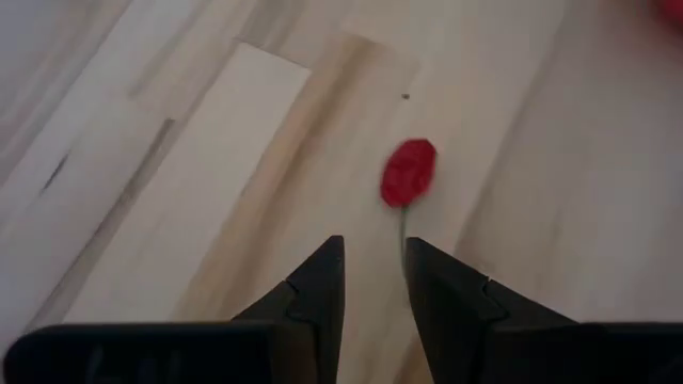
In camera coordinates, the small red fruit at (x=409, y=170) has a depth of 14.7 cm.
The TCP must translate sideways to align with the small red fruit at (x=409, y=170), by 1.7 cm to the right.
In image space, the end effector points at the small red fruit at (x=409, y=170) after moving up.
